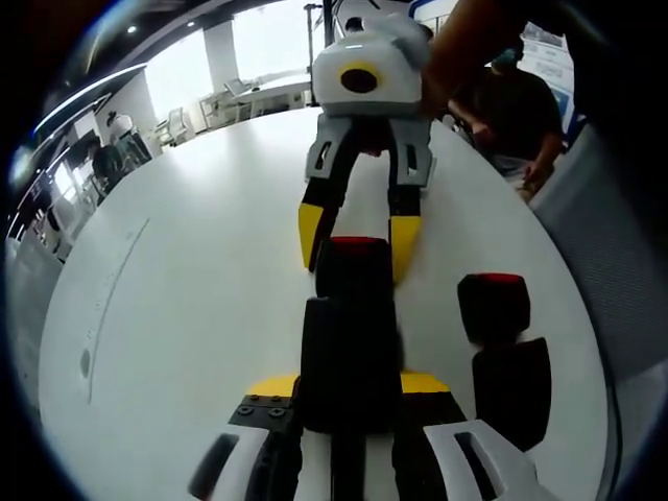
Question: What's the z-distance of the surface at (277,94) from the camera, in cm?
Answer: 121.2cm

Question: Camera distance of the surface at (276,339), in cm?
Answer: 13.9cm

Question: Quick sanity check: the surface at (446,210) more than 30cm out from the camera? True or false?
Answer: false

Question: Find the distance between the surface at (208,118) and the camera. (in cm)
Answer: 254.0cm

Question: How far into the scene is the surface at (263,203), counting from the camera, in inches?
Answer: 9.1in

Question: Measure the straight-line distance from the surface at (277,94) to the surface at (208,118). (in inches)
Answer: 98.9in

